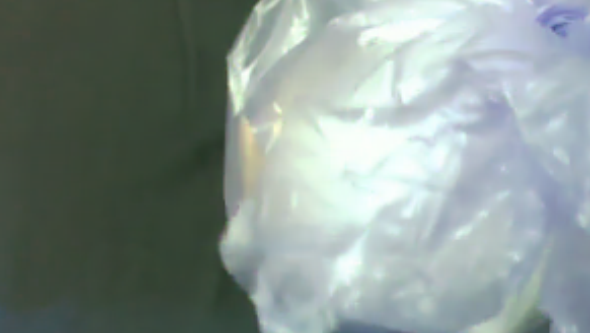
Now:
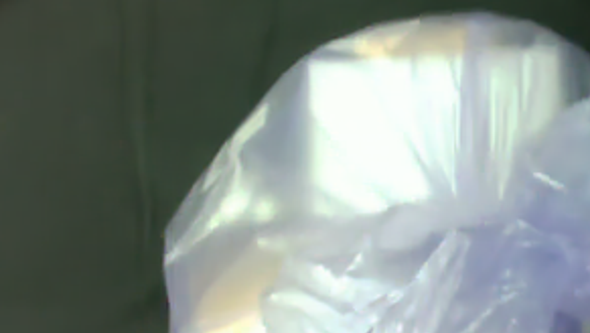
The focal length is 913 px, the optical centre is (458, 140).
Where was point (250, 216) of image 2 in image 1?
[316, 19]
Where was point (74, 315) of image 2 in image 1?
[121, 173]
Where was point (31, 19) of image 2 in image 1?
out of view
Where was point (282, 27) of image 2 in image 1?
out of view
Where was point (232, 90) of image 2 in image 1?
out of view
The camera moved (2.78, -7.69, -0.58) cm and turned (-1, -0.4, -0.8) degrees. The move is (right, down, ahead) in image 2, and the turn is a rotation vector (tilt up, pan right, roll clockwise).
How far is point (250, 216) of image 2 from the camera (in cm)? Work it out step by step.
Same point in image 1: (316, 19)
Lens distortion: small
Without the rotation = (316, 19) rotated by (1, 0.4, 0.8) degrees = (324, 1)
Disparity in y = 1 − 216 = -215 px
Pixels from centre = 1 − 140 = -139 px
Depth = (focal length × move down − pixels from centre × move ahead) ÷ disparity = (913 × (-7.69) − (-139) × (-0.58)) ÷ (-215) = (-7020.97 − 80.62) ÷ (-215) = -7101.59 ÷ (-215) = 33.0 cm
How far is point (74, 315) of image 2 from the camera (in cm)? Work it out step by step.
Same point in image 1: (121, 173)
Lens distortion: small
Without the rotation = (121, 173) rotated by (1, 0.4, 0.8) degrees = (128, 152)
Disparity in y = 152 − 315 = -163 px
Pixels from centre = 152 − 140 = 12 px
Depth = (focal length × move down − pixels from centre × move ahead) ÷ disparity = (913 × (-7.69) − 12 × (-0.58)) ÷ (-163) = (-7020.97 − (-6.96)) ÷ (-163) = -7014.01 ÷ (-163) = 43.0 cm
